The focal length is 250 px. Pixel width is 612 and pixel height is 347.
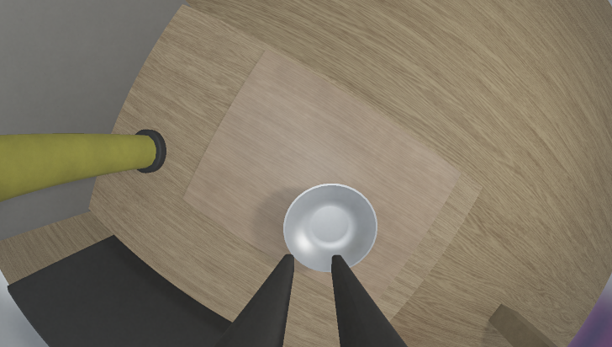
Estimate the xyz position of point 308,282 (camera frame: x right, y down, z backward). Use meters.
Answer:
(0.005, 0.220, -0.476)

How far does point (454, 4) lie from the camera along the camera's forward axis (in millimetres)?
1231

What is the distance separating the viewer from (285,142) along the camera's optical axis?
17.55 inches

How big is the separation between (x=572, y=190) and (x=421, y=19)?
6.637 feet

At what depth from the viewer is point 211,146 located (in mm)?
451

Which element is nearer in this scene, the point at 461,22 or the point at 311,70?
the point at 311,70

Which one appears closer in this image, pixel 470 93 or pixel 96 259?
pixel 96 259

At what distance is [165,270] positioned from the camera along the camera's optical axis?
0.487 meters

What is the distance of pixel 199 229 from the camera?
47.2 cm

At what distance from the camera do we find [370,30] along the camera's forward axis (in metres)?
1.285

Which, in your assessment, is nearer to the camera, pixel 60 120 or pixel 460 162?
pixel 60 120

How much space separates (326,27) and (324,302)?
1388 mm

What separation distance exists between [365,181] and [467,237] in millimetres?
1417

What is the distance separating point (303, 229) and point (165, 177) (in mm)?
302

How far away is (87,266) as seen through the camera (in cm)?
49.5

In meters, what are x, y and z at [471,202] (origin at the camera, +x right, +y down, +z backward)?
(0.347, 0.064, -0.448)

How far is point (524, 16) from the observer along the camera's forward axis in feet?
3.917
